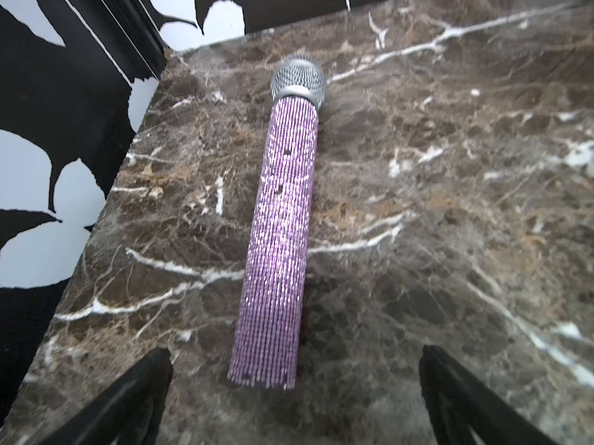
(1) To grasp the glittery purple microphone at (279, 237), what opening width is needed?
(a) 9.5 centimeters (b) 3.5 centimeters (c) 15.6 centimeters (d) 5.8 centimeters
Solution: b
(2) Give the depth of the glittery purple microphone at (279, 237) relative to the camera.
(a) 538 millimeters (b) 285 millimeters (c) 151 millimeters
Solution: c
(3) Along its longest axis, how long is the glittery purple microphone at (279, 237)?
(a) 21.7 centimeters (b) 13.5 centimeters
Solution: a
